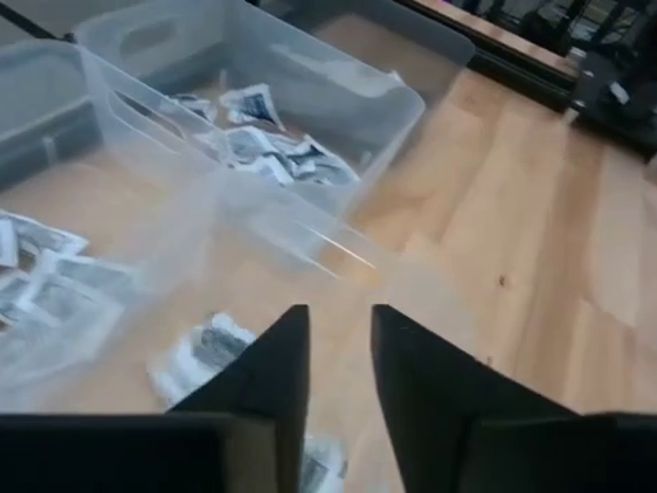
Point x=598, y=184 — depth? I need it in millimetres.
about 465 mm

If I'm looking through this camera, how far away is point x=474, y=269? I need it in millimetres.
about 335 mm

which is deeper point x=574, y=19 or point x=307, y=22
point x=574, y=19

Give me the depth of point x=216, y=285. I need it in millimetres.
about 264 mm

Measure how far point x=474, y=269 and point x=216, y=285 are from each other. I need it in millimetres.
about 189 mm

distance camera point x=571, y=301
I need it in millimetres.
about 340 mm

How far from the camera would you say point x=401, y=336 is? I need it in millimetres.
about 87 mm

